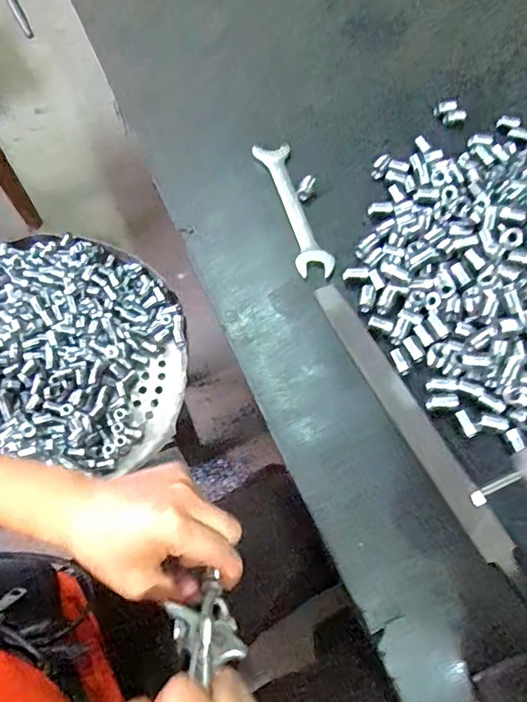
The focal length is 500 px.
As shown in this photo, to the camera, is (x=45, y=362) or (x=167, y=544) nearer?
(x=167, y=544)

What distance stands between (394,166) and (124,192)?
39.76 inches

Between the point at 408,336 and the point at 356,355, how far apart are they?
0.147 ft

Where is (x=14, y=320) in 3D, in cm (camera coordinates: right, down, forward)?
(-31.6, -3.8, 63.0)

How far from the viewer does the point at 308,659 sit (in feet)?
1.395

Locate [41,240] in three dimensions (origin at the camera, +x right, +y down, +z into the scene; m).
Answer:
(-0.312, -0.155, 0.706)

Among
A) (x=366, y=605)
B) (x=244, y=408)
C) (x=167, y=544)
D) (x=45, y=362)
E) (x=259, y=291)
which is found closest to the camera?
(x=167, y=544)

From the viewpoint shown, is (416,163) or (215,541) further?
(416,163)

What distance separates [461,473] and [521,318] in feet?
0.422

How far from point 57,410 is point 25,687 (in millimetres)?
352

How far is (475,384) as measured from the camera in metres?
0.399

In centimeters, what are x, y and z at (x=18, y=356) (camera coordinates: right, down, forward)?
(-30.6, 0.8, 61.6)

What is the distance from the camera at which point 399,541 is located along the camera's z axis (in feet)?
1.172

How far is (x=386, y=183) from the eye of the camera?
20.08 inches

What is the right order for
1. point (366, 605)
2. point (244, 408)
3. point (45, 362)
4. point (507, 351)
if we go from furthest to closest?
point (244, 408) > point (45, 362) > point (507, 351) > point (366, 605)

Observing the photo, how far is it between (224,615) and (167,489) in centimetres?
20.2

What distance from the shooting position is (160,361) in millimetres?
661

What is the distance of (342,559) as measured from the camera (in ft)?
1.164

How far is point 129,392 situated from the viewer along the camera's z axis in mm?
636

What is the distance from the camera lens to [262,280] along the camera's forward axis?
0.461m

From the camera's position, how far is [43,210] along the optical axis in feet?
4.679

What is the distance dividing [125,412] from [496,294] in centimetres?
43.1

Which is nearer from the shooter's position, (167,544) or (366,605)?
(167,544)
